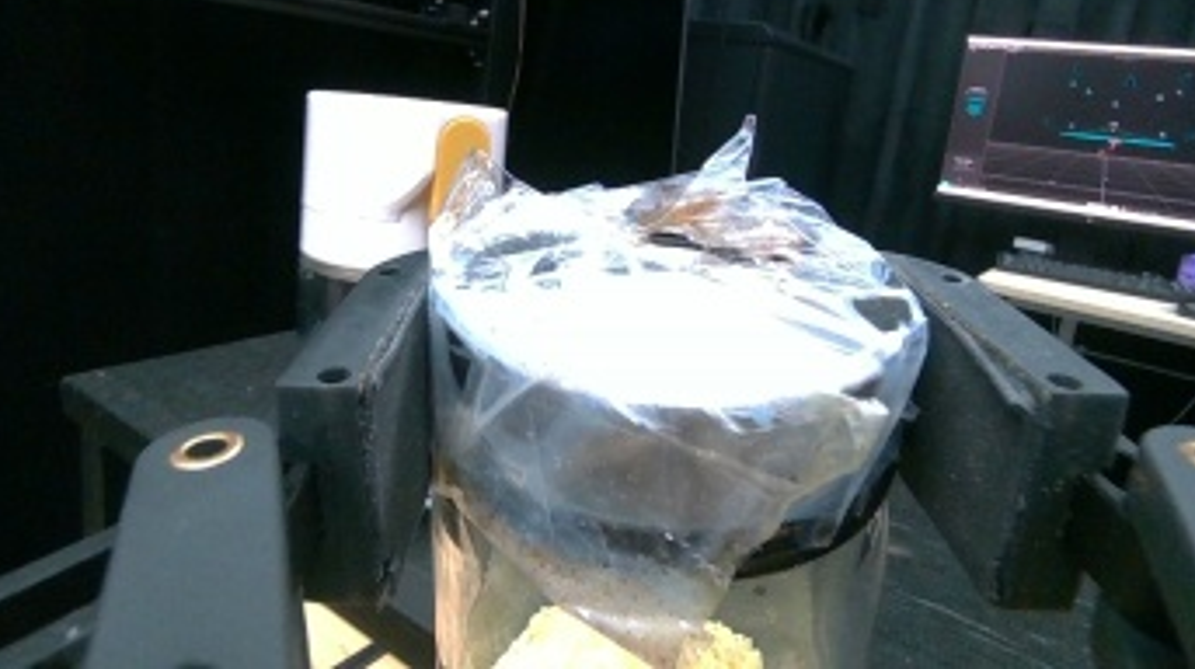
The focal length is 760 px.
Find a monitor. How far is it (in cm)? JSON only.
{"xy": [1137, 137], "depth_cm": 148.4}
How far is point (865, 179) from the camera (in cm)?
204.9
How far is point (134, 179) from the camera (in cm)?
105.5
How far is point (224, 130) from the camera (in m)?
1.140
